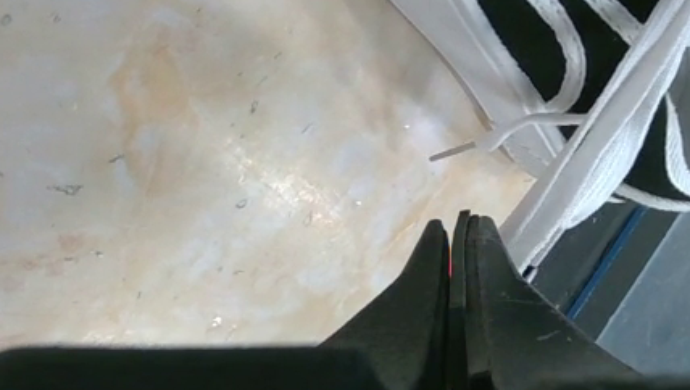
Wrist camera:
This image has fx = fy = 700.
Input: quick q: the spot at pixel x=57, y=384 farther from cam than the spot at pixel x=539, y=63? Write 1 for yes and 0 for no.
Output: 0
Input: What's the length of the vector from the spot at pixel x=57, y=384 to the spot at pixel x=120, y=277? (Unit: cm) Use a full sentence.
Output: The Euclidean distance from the spot at pixel x=57, y=384 to the spot at pixel x=120, y=277 measures 15.7 cm.
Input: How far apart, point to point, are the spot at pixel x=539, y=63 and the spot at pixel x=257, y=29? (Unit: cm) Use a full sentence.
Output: The vector from the spot at pixel x=539, y=63 to the spot at pixel x=257, y=29 has a length of 7.3 cm.
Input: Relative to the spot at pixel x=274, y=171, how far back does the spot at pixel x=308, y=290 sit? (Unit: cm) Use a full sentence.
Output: The difference in camera distance, the spot at pixel x=308, y=290 minus the spot at pixel x=274, y=171, is 3.4 cm.
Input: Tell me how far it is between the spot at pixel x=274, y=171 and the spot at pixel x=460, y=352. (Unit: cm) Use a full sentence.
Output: Taking depth into account, the spot at pixel x=274, y=171 and the spot at pixel x=460, y=352 are 12.2 cm apart.
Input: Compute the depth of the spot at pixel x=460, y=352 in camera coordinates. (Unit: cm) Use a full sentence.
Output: The spot at pixel x=460, y=352 appears at a camera distance of 8.6 cm.
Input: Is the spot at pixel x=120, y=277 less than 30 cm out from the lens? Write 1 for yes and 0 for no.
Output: 1
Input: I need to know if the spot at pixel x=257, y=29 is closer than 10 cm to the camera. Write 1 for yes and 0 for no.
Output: 0
